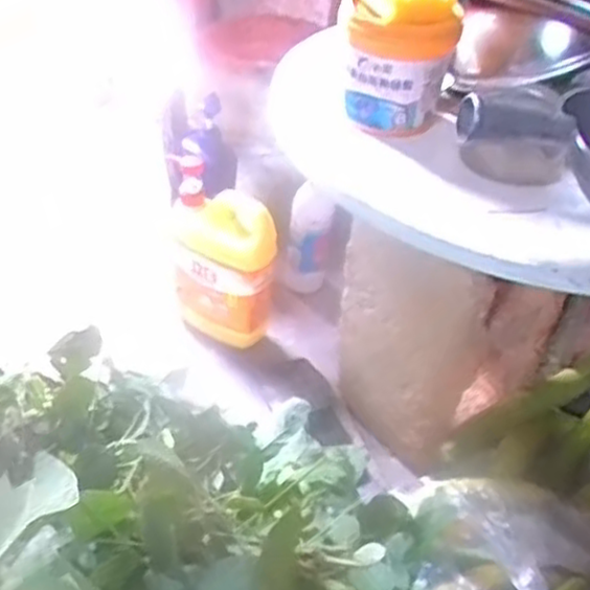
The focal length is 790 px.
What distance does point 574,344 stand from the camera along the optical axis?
110.4 cm

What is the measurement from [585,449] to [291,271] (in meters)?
0.533

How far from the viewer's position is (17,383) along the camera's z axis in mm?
823

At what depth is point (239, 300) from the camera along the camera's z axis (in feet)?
3.738

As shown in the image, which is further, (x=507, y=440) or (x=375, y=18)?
(x=507, y=440)

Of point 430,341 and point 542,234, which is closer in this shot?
point 542,234

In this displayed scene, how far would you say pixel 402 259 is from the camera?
0.895 metres

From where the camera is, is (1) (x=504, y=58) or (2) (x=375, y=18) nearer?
(2) (x=375, y=18)

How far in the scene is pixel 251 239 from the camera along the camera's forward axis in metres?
1.107

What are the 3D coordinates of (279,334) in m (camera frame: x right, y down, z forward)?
(-0.024, 0.063, 1.258)

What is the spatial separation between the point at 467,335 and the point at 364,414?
9.55 inches

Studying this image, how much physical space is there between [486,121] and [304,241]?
66.8cm

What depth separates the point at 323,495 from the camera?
2.894ft

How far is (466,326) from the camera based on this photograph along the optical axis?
0.850 meters

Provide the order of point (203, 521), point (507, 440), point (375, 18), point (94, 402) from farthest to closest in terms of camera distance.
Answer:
1. point (507, 440)
2. point (94, 402)
3. point (375, 18)
4. point (203, 521)

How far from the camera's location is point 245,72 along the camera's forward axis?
1.471 meters

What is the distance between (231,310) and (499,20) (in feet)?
1.725

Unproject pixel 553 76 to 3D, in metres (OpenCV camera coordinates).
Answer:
(0.294, -0.248, 0.911)

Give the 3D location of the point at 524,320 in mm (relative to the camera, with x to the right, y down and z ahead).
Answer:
(270, 30, 941)

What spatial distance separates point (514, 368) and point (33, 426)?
58.8 cm

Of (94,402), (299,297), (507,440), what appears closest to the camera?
(94,402)

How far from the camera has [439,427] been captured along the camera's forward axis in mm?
947

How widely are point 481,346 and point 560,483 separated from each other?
0.272 m
